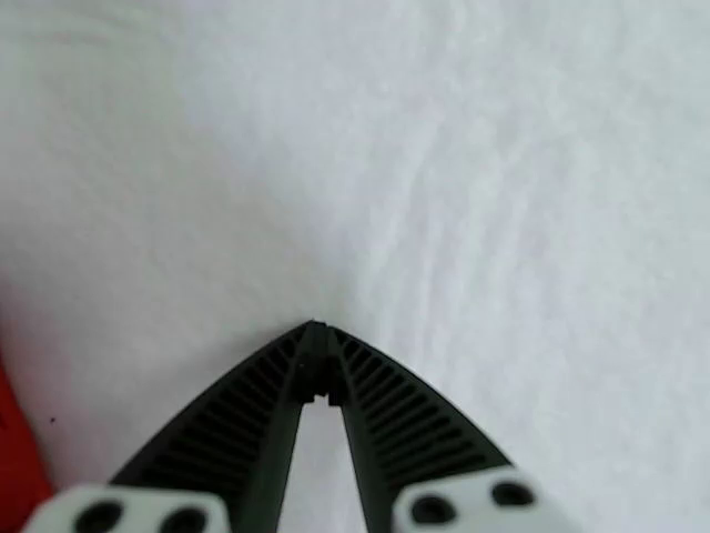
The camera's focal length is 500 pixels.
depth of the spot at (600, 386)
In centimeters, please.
16 centimeters from the camera.
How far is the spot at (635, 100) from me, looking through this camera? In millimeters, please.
Looks like 153 millimeters.
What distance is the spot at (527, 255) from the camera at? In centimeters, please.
The depth is 16 centimeters.
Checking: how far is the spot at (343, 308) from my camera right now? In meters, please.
Roughly 0.15 meters from the viewpoint.
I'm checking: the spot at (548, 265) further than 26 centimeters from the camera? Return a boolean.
false
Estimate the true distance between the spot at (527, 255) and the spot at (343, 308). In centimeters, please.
About 6 centimeters apart.
